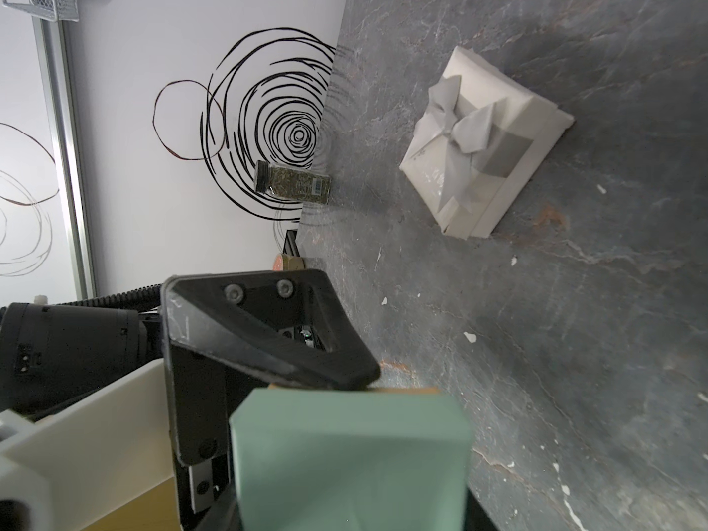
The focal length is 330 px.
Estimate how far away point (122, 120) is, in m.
0.546
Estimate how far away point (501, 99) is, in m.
0.159
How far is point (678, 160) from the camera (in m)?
0.127
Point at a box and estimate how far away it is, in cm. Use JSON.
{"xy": [493, 171], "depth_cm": 17.3}
